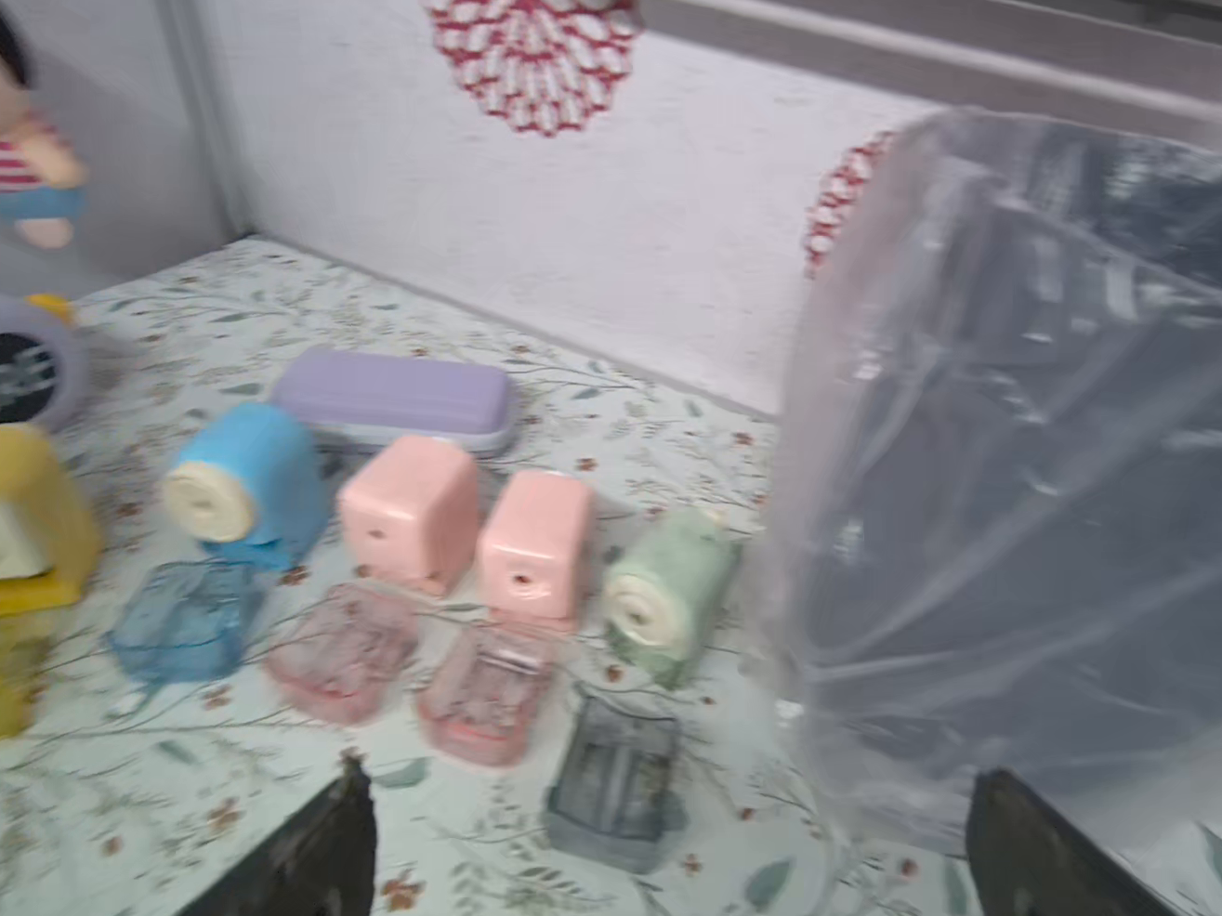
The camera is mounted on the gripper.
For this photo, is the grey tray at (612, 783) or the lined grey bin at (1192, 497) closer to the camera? I'd say the lined grey bin.
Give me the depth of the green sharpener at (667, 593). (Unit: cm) Depth: 31.8 centimeters.
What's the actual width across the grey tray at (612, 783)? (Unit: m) That'd be about 0.065 meters.
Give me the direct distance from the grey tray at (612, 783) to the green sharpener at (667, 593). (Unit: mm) Around 101 millimeters.
